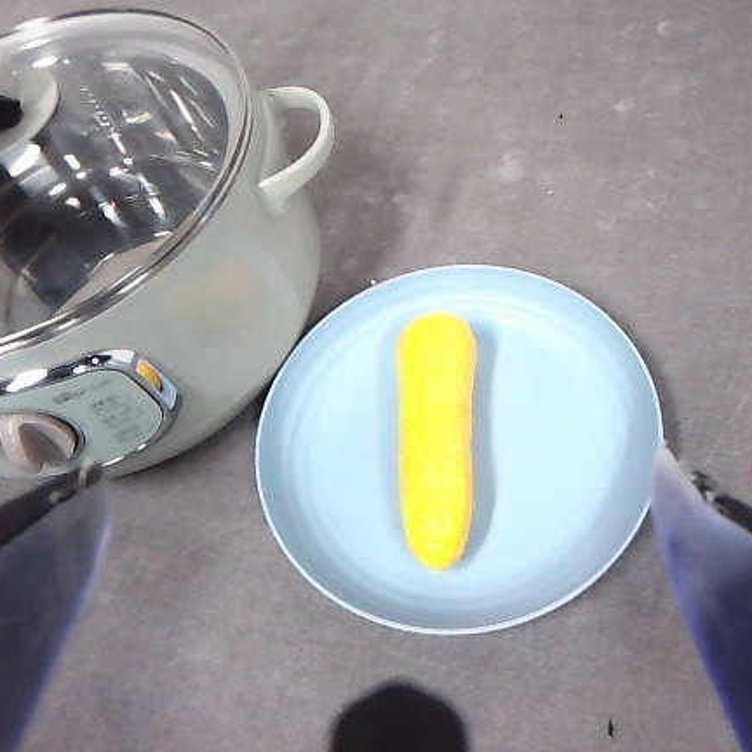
Input: Is the corn less broad than 20 millimeters?
Output: no
Input: Tell me which way the plate near (582,439) should move sideways to be centred in the frame.
Output: left
Input: Taking the corn as the fixed target, in which direction, right or left, must the plate near (582,439) travel within the frame?
Output: left
